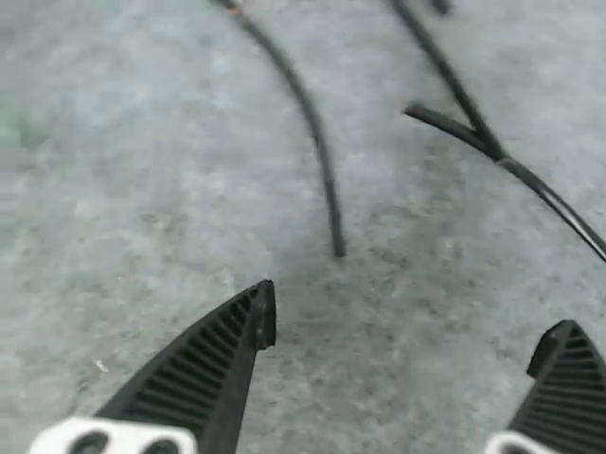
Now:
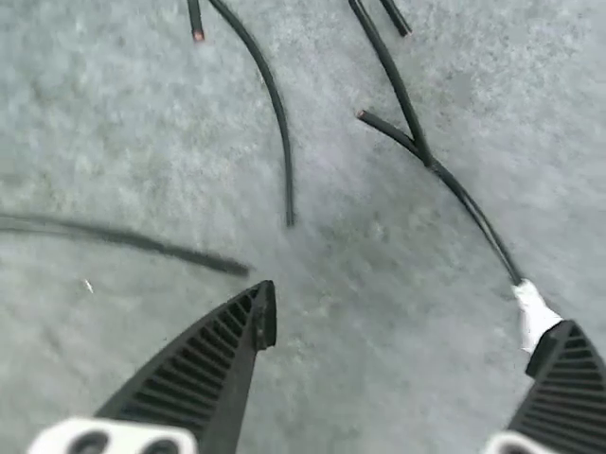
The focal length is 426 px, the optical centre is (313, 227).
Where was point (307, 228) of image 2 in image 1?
[360, 253]
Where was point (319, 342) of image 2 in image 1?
[395, 395]
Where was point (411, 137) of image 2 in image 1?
[470, 127]
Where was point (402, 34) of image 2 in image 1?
[443, 12]
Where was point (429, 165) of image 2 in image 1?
[496, 158]
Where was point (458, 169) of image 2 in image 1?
[532, 160]
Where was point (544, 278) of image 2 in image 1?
out of view
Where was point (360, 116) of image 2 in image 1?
[405, 111]
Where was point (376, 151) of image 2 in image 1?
[430, 151]
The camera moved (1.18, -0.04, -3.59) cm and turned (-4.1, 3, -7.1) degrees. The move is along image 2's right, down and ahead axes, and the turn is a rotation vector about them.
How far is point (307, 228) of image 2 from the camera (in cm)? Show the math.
Same point in image 1: (360, 253)
Lens distortion: small
Without the rotation = (360, 253) rotated by (4.1, -3, 7.1) degrees = (336, 227)
Parallax in x = 336 - 307 = 29 px
Pixels from centre = 336 - 313 = 23 px
Depth = (focal length × move right - pixels from centre × move ahead) / parallax = (426 × 1.18 - 23 × (-3.59)) / 29 = (502.68 - (-82.57)) / 29 = 585.25 / 29 = 20.2 cm
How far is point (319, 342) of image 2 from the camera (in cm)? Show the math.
Same point in image 1: (395, 395)
Lens distortion: small
Without the rotation = (395, 395) rotated by (4.1, -3, 7.1) degrees = (352, 367)
Parallax in x = 352 - 319 = 33 px
Pixels from centre = 352 - 313 = 39 px
Depth = (focal length × move right - pixels from centre × move ahead) / parallax = (426 × 1.18 - 39 × (-3.59)) / 33 = (502.68 - (-140.01)) / 33 = 642.69 / 33 = 19.5 cm
